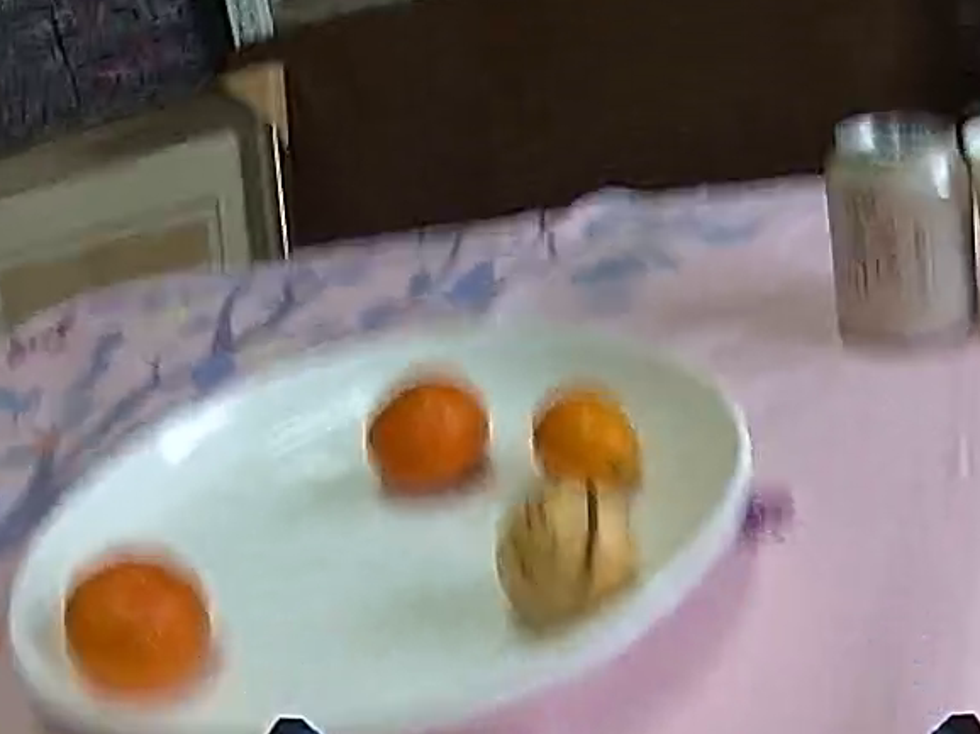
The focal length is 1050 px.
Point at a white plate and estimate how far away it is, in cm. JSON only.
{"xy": [356, 607], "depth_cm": 33.5}
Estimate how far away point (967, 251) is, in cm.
43.5
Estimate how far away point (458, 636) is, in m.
0.314
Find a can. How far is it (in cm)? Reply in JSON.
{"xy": [894, 178], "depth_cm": 41.5}
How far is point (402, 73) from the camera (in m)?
1.199
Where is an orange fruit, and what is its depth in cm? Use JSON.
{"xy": [139, 614], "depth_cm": 28.2}
